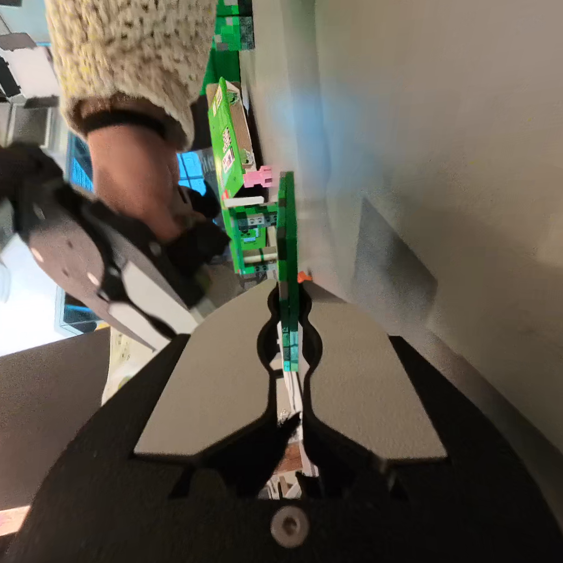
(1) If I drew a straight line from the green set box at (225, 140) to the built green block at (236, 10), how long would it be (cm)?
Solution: 17.7 cm
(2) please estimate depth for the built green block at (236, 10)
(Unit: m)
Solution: 0.406 m
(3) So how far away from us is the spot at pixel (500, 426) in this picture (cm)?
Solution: 8.3 cm
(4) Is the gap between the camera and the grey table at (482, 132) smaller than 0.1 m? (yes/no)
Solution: Yes
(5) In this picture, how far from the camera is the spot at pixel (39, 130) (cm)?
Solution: 360.4 cm
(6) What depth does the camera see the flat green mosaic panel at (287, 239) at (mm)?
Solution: 101 mm
